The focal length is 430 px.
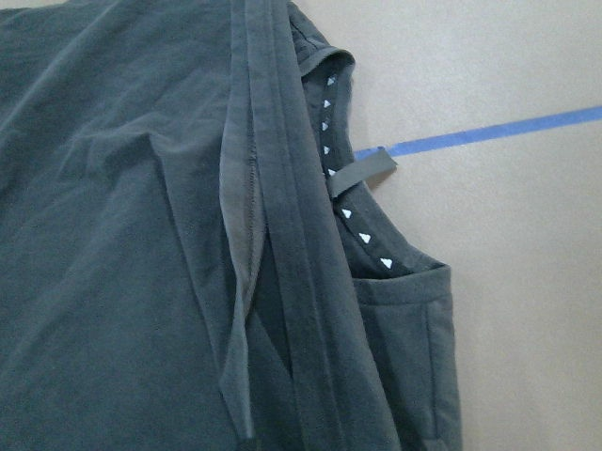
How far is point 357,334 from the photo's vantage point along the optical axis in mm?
239

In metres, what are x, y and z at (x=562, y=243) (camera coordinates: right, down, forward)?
(0.151, 0.011, 0.253)

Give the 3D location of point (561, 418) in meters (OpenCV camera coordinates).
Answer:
(0.130, 0.098, 0.217)

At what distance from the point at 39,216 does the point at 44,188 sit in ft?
0.08

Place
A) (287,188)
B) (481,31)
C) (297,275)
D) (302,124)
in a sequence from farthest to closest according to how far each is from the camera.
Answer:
(481,31) → (302,124) → (287,188) → (297,275)

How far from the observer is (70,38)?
0.41 m

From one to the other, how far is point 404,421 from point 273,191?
15.4 centimetres

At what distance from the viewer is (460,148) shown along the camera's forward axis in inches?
11.42

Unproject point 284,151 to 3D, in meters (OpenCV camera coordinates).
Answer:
(-0.012, -0.049, 0.296)

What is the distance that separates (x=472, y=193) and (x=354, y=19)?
18.4 cm

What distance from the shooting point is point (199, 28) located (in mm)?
387

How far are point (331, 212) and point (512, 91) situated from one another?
0.16m

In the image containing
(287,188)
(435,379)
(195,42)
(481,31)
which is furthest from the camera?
(195,42)

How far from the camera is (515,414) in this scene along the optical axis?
0.22 metres

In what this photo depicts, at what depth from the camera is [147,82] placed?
0.37m

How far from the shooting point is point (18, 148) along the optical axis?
35.5cm

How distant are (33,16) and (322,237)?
395 mm

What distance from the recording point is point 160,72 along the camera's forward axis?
1.225 ft

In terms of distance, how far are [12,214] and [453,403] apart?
324mm

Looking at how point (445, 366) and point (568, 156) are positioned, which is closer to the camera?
point (445, 366)

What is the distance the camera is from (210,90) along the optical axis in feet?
1.16

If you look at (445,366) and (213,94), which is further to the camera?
(213,94)

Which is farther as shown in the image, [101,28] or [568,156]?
[101,28]
